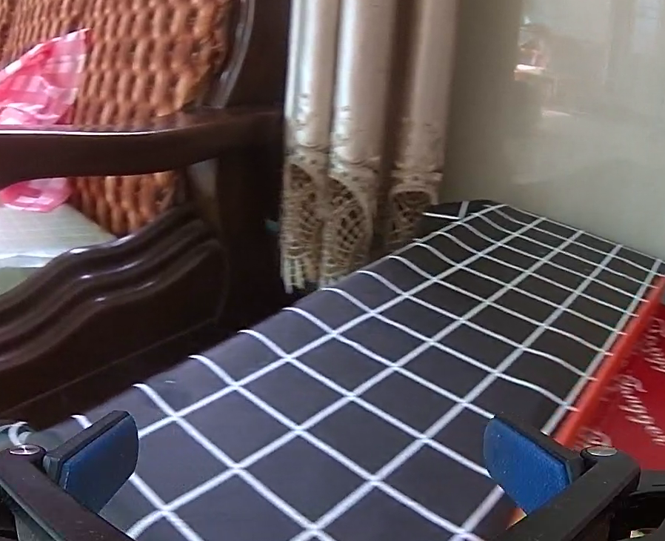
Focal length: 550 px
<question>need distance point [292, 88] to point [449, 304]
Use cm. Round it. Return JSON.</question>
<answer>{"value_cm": 35}</answer>
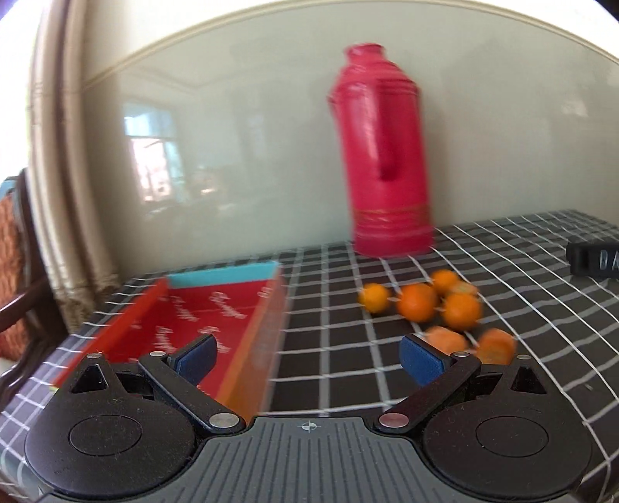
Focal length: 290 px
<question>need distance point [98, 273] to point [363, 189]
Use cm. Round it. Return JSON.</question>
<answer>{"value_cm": 59}</answer>
